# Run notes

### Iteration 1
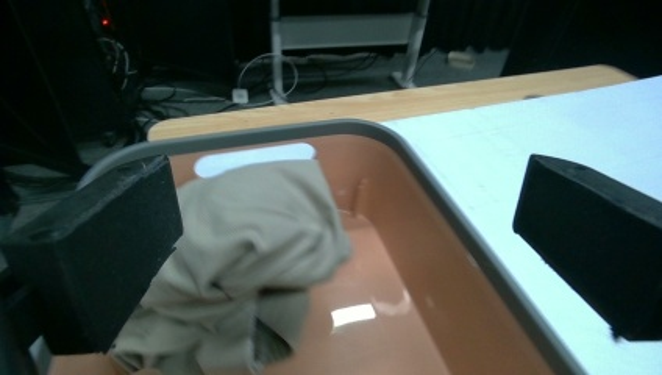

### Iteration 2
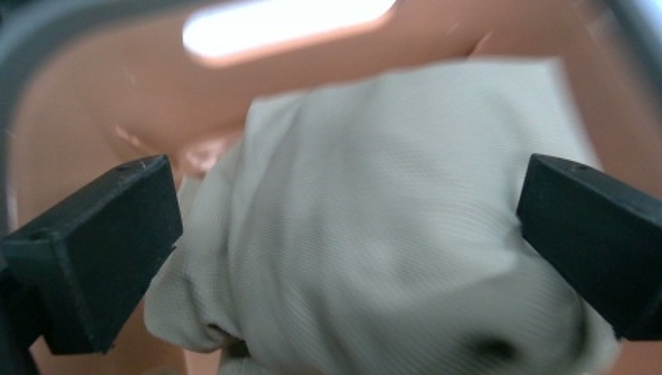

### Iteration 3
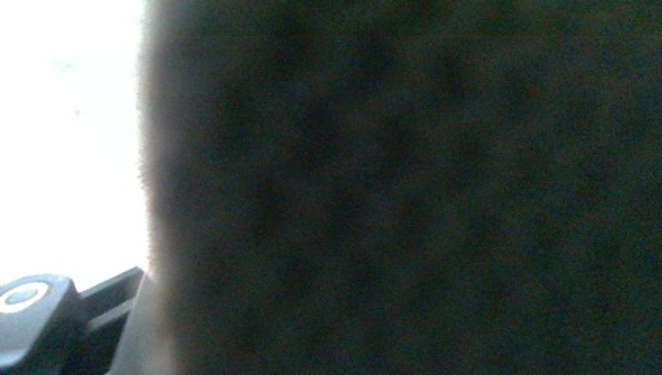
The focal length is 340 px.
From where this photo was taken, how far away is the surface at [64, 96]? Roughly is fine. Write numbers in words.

Sixteen centimetres

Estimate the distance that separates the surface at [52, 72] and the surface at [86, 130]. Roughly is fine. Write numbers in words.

Three centimetres

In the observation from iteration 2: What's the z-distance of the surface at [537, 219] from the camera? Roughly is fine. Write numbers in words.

Seven centimetres

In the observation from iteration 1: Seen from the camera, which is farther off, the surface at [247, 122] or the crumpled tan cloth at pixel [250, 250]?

The surface at [247, 122]

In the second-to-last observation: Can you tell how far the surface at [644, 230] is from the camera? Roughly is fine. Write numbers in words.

Five centimetres

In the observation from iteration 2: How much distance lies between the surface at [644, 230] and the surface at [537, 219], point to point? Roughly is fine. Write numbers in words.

Two centimetres

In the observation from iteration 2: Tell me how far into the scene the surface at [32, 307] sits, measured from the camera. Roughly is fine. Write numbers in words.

Five centimetres

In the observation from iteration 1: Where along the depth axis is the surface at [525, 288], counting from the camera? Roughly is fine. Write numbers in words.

Twenty-six centimetres

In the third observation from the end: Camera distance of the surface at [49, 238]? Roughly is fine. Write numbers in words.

Five centimetres

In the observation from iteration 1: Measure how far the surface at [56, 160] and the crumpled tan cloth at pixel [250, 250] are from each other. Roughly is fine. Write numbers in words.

One hundred twenty-six centimetres

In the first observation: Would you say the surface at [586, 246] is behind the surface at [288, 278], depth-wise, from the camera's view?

No

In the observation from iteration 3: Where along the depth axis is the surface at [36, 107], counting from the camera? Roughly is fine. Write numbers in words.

Sixteen centimetres

